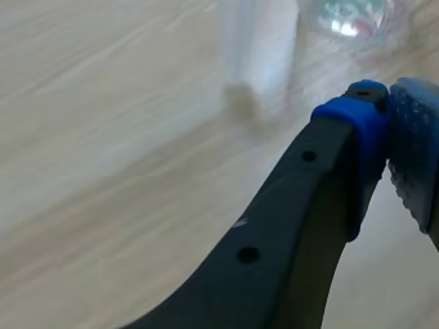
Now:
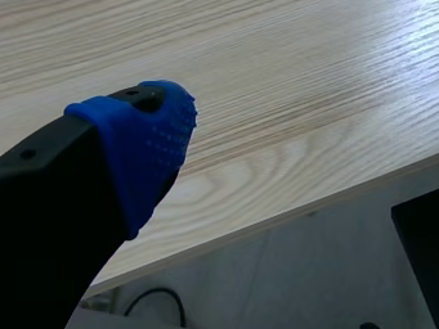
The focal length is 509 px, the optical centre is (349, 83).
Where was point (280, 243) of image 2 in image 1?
out of view
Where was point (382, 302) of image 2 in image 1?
out of view
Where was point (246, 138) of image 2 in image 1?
out of view
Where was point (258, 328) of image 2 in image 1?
out of view
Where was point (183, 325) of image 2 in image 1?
out of view
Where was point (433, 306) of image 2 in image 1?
out of view
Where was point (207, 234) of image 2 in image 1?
out of view
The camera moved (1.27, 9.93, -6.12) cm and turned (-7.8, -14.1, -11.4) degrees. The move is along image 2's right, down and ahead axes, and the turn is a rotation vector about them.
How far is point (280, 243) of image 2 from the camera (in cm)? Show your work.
Same point in image 1: out of view, so can't triangulate
Estimated depth ≈ 89.1 cm
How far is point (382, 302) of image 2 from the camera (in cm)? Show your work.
Same point in image 1: out of view, so can't triangulate
Estimated depth ≈ 83.5 cm
